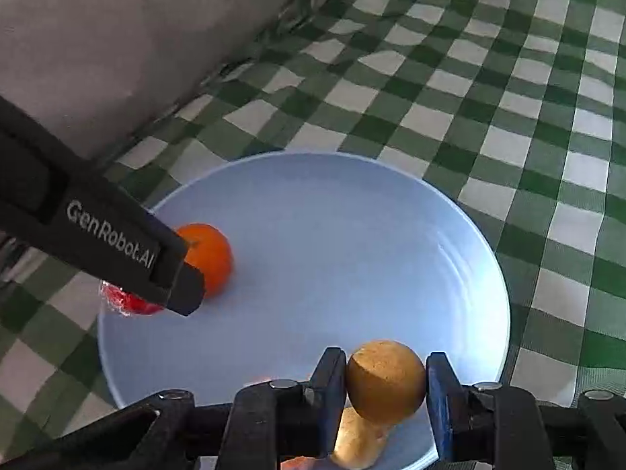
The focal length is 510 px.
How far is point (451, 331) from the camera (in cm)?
23.7
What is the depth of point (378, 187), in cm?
28.4
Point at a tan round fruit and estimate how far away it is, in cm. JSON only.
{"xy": [360, 442], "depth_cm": 18.7}
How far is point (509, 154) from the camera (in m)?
0.341
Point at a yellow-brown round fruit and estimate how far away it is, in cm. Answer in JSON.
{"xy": [386, 376], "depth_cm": 12.3}
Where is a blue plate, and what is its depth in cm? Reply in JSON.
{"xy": [349, 251], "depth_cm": 26.8}
